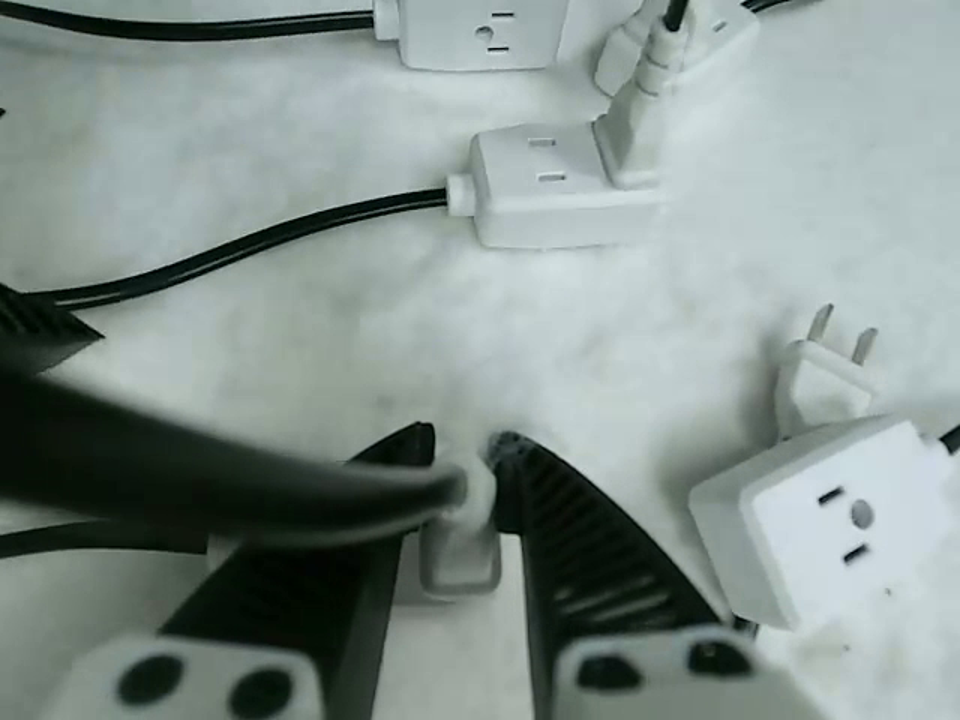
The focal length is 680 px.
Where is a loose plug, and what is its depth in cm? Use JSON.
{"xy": [816, 375], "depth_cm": 16.7}
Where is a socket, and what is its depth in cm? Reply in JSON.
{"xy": [834, 519], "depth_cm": 13.7}
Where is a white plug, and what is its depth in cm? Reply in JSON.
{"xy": [459, 563], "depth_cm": 12.0}
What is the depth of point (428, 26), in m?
0.192
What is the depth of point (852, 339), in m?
0.184
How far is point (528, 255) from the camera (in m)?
0.187
